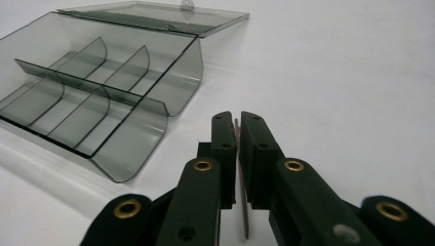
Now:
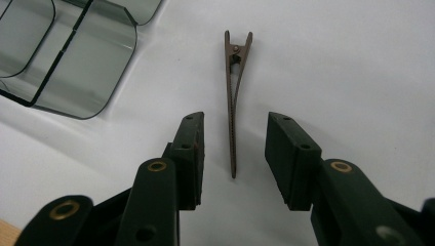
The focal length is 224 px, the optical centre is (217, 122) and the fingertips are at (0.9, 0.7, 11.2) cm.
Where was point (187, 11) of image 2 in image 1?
[206, 108]
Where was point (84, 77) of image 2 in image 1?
[121, 153]
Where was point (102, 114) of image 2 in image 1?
[130, 182]
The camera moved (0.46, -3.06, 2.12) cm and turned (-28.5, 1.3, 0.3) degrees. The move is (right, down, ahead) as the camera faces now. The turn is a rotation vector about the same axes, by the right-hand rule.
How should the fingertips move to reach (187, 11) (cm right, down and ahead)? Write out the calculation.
Match in image 1: (206, 108)
Lens distortion: small
With the camera's turn undone = (206, 108) rotated by (28.5, -1.3, -0.3) degrees = (198, -18)
Shift in y = -18 - 11 = -29 px
Pixels from centre = -18 - 122 = -140 px
Depth = (focal length × move down - pixels from centre × move ahead) / shift = (224 × (-3.06) - (-140) × 2.12) / (-29) = (-685.44 - (-296.8)) / (-29) = -388.64 / (-29) = 13.4 cm
Right of the camera = (x - centre x) × depth / focal length = (187 - 217) × 13.4 / 224 = -1.8 cm
Down from the camera = (y - centre y) × depth / focal length = (11 - 122) × 13.4 / 224 = -6.6 cm
From the fingertips = (right, down, depth) - fingertips = (-1.8, -6.6, 13.4) - (0.9, 0.7, 11.2) = (-2.7, -7.3, 2.2) cm
Would closing now pinch that exact spot? no
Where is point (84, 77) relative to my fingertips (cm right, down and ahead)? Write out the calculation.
Match in image 1: (121, 153)
Lens distortion: small
With the camera's turn undone = (121, 153) rotated by (28.5, -1.3, -0.3) degrees = (109, 38)
Shift in y = 38 - 77 = -39 px
Pixels from centre = 38 - 122 = -84 px
Depth = (focal length × move down - pixels from centre × move ahead) / shift = (224 × (-3.06) - (-84) × 2.12) / (-39) = (-685.44 - (-178.08)) / (-39) = -507.36 / (-39) = 13.0 cm
Right of the camera = (x - centre x) × depth / focal length = (84 - 217) × 13.0 / 224 = -7.7 cm
Down from the camera = (y - centre y) × depth / focal length = (77 - 122) × 13.0 / 224 = -2.6 cm
From the fingertips = (right, down, depth) - fingertips = (-7.7, -2.6, 13.0) - (0.9, 0.7, 11.2) = (-8.6, -3.3, 1.8) cm
Would closing now pinch that exact spot? no
